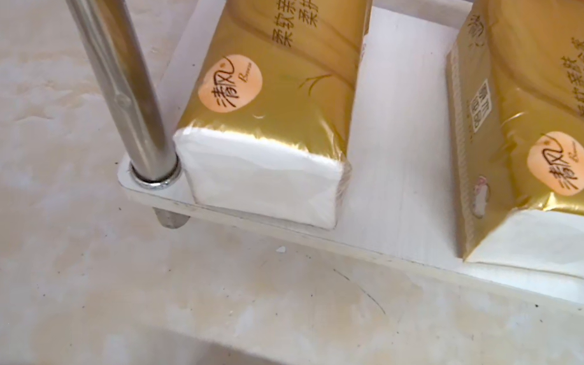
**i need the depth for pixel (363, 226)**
Around 10.3 inches

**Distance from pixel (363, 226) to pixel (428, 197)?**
Around 2.0 inches

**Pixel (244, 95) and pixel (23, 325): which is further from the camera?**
Pixel (23, 325)

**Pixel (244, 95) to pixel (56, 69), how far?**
Around 10.0 inches

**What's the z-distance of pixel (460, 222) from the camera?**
Around 10.1 inches

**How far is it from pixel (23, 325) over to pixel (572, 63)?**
Around 14.2 inches

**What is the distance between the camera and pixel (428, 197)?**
Around 10.8 inches

